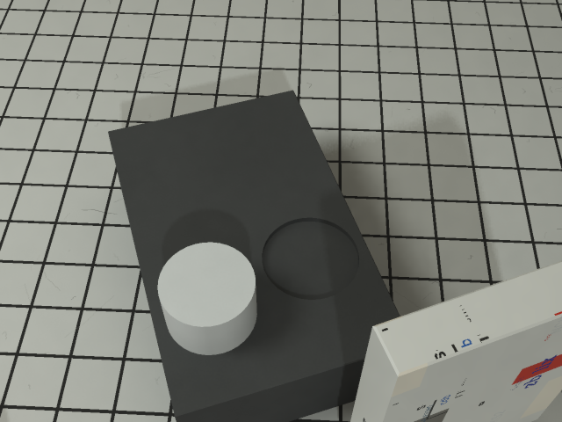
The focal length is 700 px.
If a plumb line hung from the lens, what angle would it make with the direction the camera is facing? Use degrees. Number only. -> 37
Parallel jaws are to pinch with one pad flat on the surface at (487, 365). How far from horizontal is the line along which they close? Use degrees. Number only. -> 0
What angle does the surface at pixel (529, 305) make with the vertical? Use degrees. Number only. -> 90
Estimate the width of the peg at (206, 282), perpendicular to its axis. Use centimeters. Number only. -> 4.2
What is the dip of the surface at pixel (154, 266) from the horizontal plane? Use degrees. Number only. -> 0
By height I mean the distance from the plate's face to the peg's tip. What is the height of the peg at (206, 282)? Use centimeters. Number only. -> 2.7
